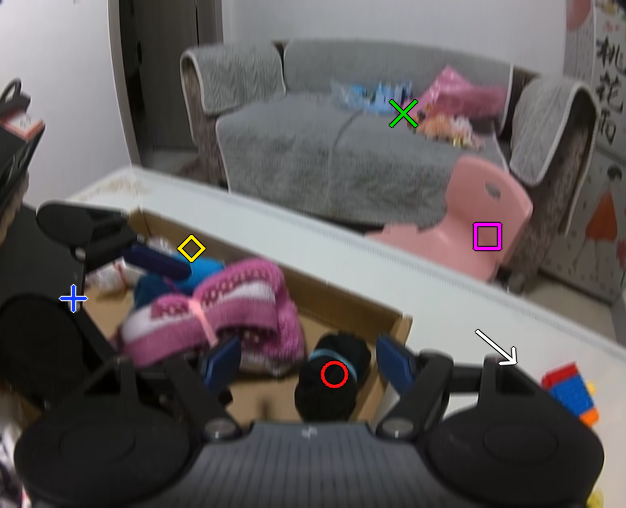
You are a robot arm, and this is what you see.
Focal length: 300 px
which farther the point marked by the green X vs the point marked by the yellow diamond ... The point marked by the green X.
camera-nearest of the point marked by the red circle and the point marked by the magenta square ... The point marked by the red circle.
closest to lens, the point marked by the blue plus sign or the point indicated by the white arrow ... The point marked by the blue plus sign.
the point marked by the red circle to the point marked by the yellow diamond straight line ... 197 mm.
